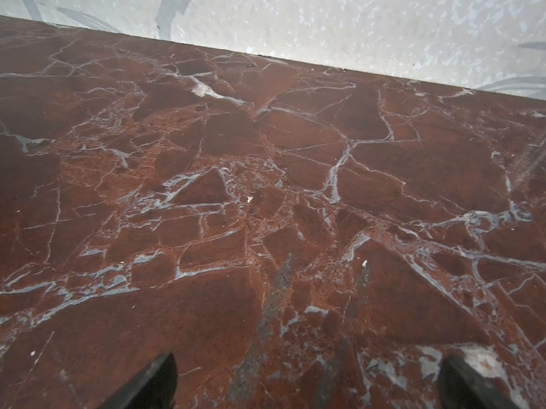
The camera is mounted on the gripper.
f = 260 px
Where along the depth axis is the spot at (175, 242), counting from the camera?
201 mm
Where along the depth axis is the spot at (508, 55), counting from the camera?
333 mm
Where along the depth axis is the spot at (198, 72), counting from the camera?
348 mm
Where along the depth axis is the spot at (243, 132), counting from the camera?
277 mm
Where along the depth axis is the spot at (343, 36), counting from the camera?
374 mm
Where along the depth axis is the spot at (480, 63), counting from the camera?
348 mm
